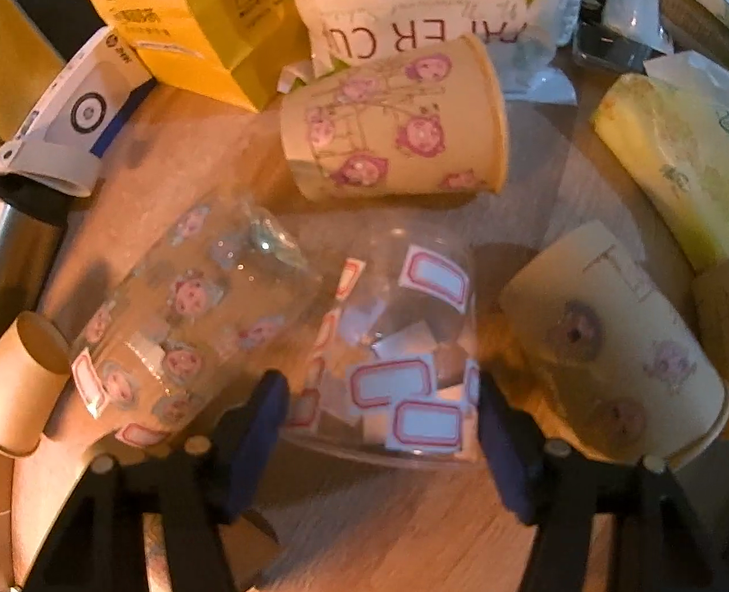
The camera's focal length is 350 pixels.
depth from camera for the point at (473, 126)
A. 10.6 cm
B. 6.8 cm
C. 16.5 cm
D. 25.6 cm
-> A
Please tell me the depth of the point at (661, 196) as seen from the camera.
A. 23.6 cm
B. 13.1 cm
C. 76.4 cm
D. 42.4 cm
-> B
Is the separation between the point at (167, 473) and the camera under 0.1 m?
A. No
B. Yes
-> B
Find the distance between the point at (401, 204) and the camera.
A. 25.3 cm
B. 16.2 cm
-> B
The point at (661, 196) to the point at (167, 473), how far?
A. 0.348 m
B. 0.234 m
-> B
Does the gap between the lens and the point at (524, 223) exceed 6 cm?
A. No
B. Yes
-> B
